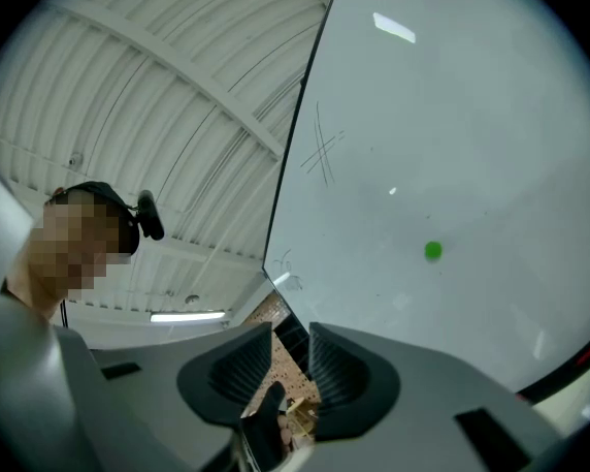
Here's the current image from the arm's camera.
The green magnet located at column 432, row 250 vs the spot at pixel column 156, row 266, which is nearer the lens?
the green magnet located at column 432, row 250

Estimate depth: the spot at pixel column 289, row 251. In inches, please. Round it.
approximately 23 inches

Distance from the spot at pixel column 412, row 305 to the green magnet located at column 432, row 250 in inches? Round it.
approximately 5 inches

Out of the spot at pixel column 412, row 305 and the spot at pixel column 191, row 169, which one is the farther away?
the spot at pixel column 191, row 169

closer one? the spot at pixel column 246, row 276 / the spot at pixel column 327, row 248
the spot at pixel column 327, row 248

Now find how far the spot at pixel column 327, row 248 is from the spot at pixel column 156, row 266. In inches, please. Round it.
approximately 84 inches

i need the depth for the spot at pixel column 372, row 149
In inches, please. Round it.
approximately 11 inches

